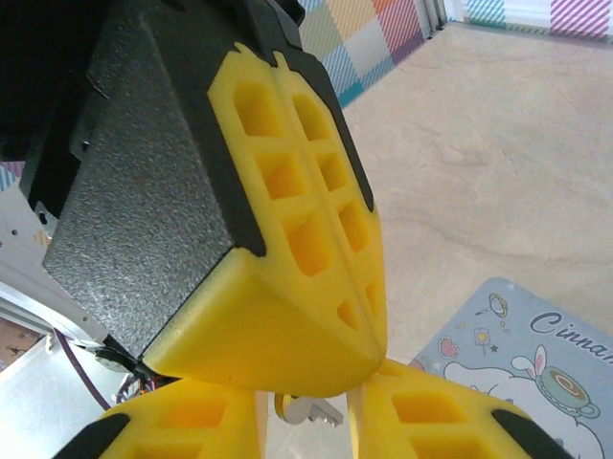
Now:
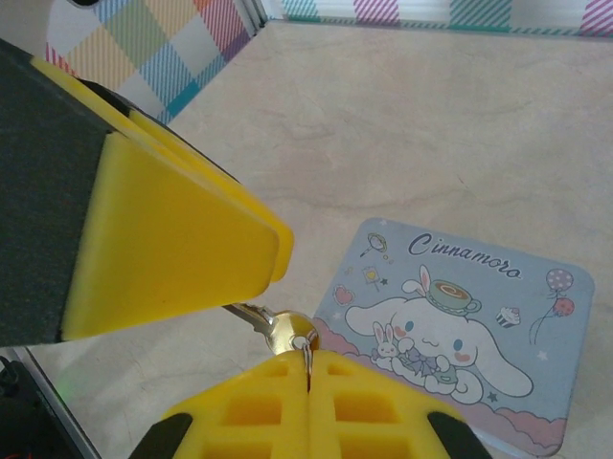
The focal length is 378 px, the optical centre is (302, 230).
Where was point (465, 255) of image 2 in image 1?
[596, 352]
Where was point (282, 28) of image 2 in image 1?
[460, 33]
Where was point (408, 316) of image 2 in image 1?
[510, 392]
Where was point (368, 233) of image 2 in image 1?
[490, 293]
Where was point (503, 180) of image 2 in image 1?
out of view
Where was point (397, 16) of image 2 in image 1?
[605, 31]
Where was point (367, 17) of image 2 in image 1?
[564, 29]
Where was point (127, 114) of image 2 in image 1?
moved
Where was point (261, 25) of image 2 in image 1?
[439, 27]
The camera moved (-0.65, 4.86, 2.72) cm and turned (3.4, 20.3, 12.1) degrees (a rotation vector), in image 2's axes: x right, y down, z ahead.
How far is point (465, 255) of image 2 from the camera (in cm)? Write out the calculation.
In image 1: (596, 352)
Lens distortion: small
With the camera's turn undone = (596, 352) rotated by (-3.4, -20.3, -12.1) degrees = (442, 311)
Shift in y = 311 - 255 = 56 px
Pixels from centre = 311 - 230 = 81 px
Depth = (focal length * move down - pixels from centre * move ahead) / shift = (378 * 4.86 - 81 * 2.72) / 56 = (1837.08 - 220.32) / 56 = 1616.76 / 56 = 28.9 cm
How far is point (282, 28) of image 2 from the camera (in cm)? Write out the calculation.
In image 1: (460, 33)
Lens distortion: small
With the camera's turn undone = (460, 33) rotated by (-3.4, -20.3, -12.1) degrees = (279, 59)
Shift in y = 59 - 28 = 31 px
Pixels from centre = 59 - 230 = -171 px
Depth = (focal length * move down - pixels from centre * move ahead) / shift = (378 * 4.86 - (-171) * 2.72) / 31 = (1837.08 - (-465.12)) / 31 = 2302.2 / 31 = 74.3 cm
